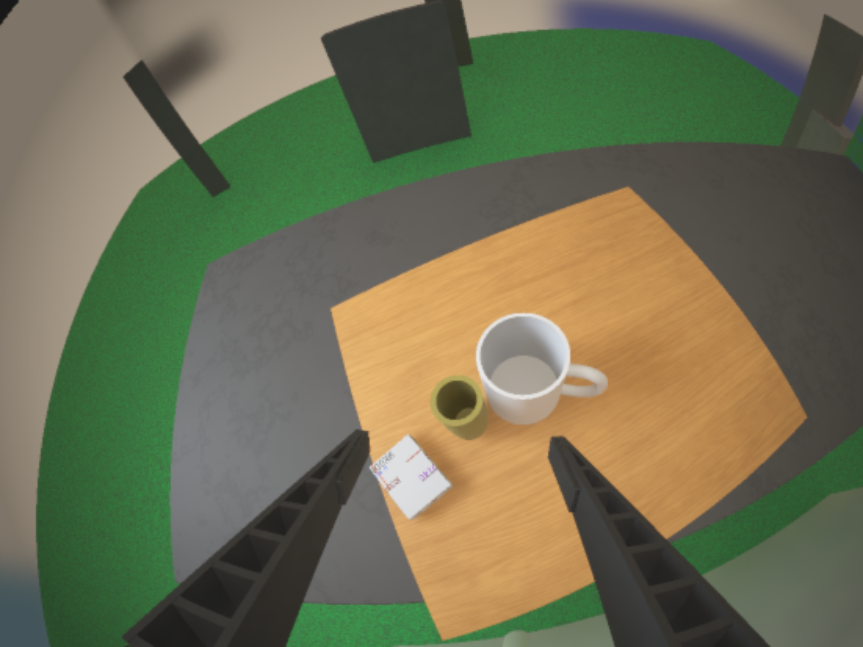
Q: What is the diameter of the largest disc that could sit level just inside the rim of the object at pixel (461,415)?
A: Approx. 1.2 inches.
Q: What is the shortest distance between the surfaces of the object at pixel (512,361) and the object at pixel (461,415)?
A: Approx. 0.2 inches.
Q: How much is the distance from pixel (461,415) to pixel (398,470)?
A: Approx. 3.1 inches.
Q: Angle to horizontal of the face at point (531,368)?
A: Approx. 0 degrees.
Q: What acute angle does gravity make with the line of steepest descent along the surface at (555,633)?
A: Approx. 2 degrees.
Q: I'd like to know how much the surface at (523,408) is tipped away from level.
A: Approx. 90 degrees.
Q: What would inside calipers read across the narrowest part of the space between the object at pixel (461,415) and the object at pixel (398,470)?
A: Approx. 1.2 inches.
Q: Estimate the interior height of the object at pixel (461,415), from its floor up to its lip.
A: Approx. 2.7 inches.
